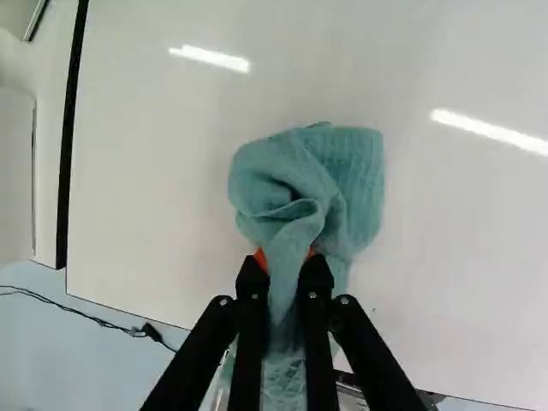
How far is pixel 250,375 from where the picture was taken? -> 3.4 in
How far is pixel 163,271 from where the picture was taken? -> 8.6 in
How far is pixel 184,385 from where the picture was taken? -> 3.3 in
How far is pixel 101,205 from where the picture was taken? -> 8.5 in
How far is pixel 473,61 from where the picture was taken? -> 6.7 in
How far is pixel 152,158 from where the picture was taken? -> 7.8 in
